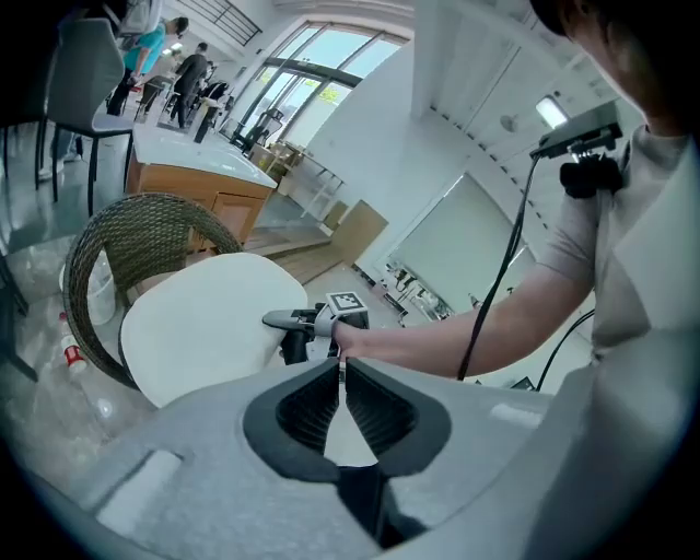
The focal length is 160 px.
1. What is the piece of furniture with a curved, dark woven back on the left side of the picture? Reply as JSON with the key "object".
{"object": "chair"}
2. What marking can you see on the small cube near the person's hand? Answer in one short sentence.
It has a black-and-white square marker pattern on it.
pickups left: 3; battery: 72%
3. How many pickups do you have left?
3 pickups
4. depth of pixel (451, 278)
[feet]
about 8.7 ft
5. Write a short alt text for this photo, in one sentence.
Fisheye view from a gripper of a person's outstretched arm in a bright, high-ceilinged room, with people in the background.
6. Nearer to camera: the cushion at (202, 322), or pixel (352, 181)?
the cushion at (202, 322)
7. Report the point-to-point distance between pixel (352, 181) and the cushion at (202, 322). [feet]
about 9.6 ft
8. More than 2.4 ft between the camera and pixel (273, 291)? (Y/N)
N
